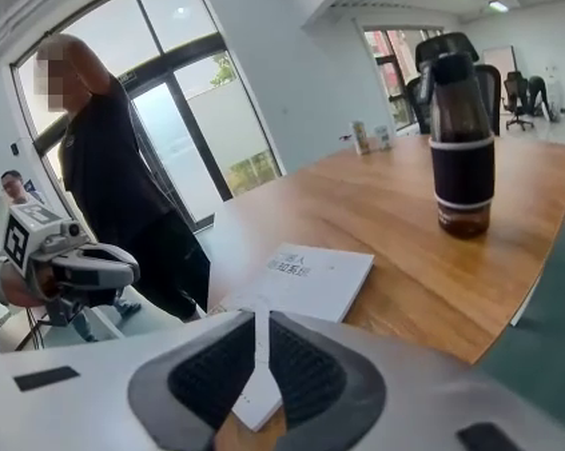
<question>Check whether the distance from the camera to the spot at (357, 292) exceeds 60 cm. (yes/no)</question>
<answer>no</answer>
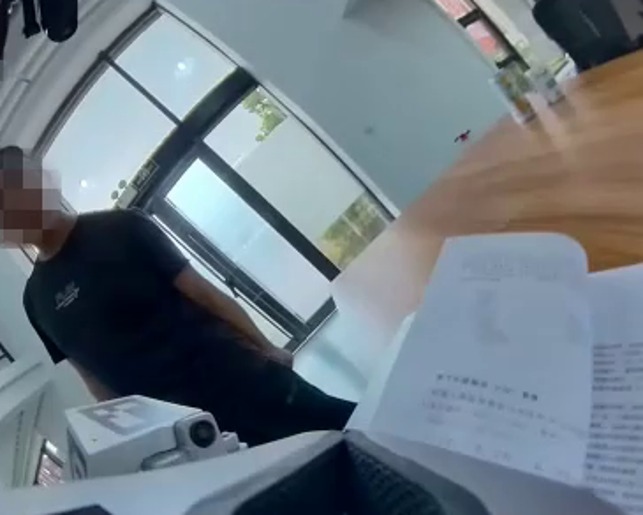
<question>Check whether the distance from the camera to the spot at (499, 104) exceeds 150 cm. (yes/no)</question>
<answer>yes</answer>
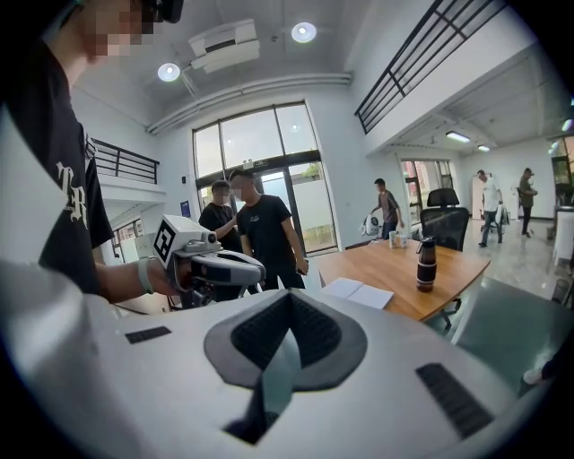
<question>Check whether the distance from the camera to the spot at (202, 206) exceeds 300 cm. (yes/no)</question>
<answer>yes</answer>
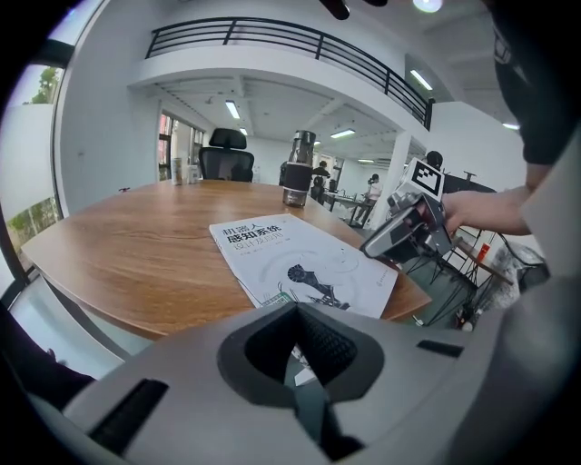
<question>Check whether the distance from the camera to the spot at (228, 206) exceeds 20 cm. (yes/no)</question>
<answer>yes</answer>
